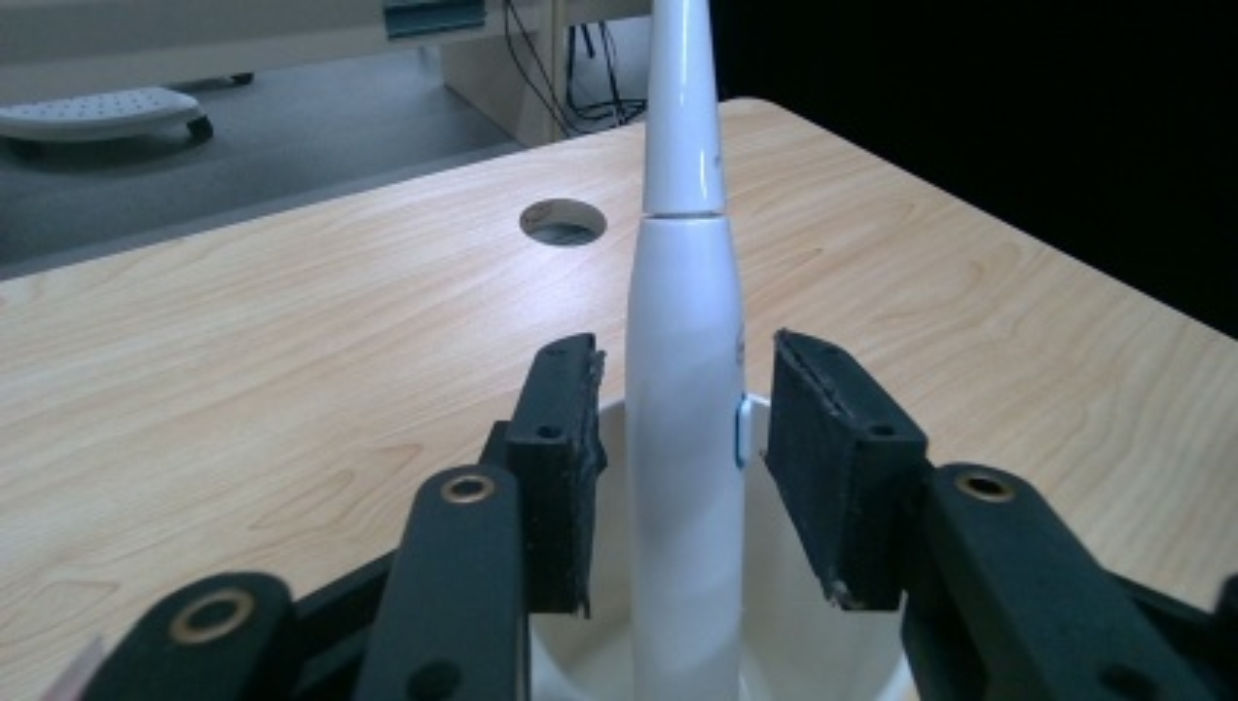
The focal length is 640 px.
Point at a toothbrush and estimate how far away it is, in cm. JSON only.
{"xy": [681, 439], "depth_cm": 9.8}
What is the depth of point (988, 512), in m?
0.063
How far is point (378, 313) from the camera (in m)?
0.293
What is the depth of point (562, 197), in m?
0.381
